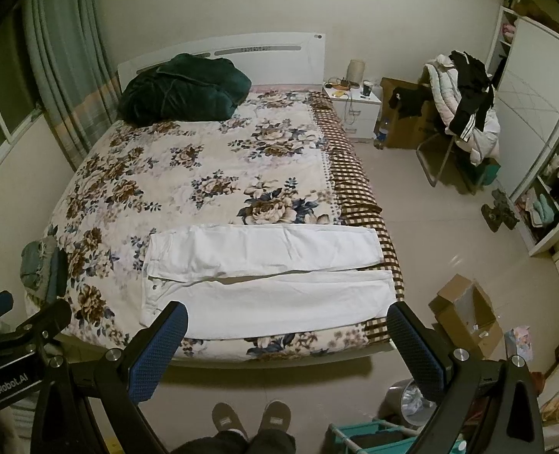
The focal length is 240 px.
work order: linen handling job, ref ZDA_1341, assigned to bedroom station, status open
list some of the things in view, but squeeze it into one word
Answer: furnishings
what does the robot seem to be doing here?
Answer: folding laundry on a bed
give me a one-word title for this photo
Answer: bedroom
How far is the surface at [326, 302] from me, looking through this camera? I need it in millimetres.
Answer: 701 mm.
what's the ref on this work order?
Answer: ZDA_1341
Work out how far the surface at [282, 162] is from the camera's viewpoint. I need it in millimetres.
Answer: 1124 mm.
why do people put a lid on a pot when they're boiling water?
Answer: it keeps the heat in so the water boils faster.
